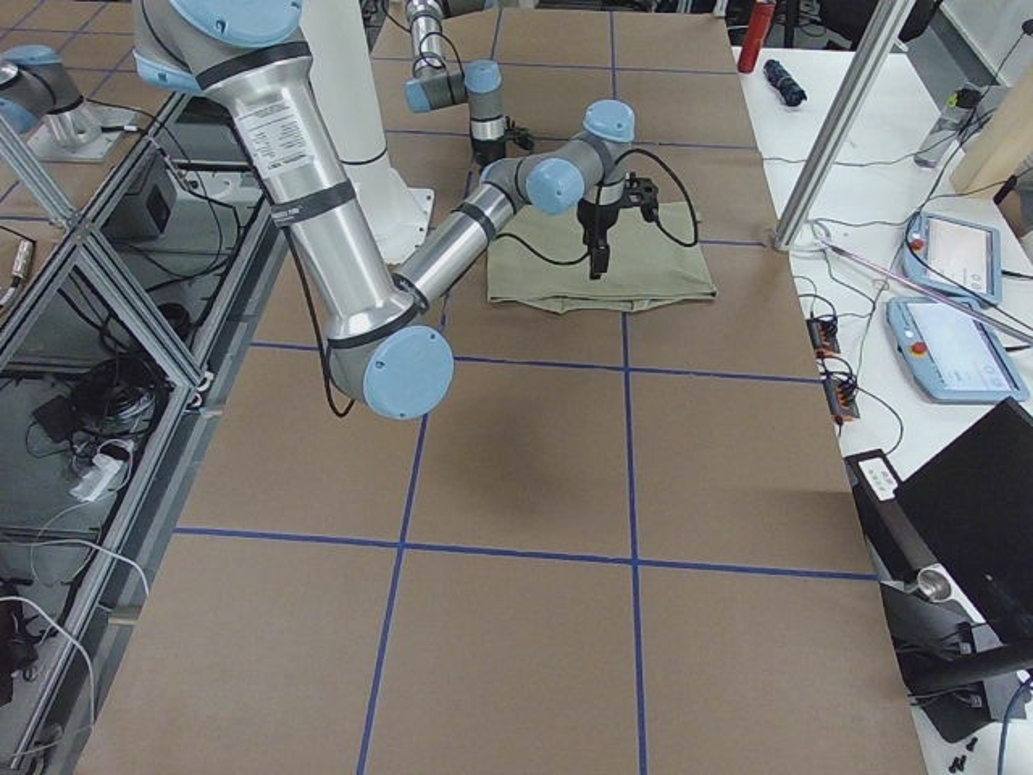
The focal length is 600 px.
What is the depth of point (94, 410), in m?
1.980
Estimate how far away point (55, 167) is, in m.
1.667
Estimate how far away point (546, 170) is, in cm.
84.7
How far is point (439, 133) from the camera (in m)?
1.719
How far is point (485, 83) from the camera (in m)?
1.273
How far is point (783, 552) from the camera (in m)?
1.017
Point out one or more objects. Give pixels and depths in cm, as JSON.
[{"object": "aluminium frame cabinet", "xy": [126, 322], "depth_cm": 180.7}, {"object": "red water bottle", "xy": [761, 25], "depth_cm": 198.8}, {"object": "long metal grabber stick", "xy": [964, 309], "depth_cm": 142.5}, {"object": "folded dark blue umbrella", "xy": [777, 75], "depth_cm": 204.3}, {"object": "aluminium frame post", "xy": [885, 28], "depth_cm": 101.7}, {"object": "black laptop computer", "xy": [970, 507], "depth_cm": 87.8}]
